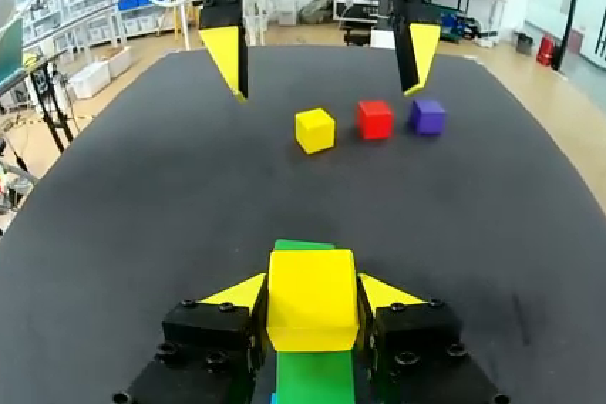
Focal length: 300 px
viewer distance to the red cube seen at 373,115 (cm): 30.6
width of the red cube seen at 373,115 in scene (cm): 3.8
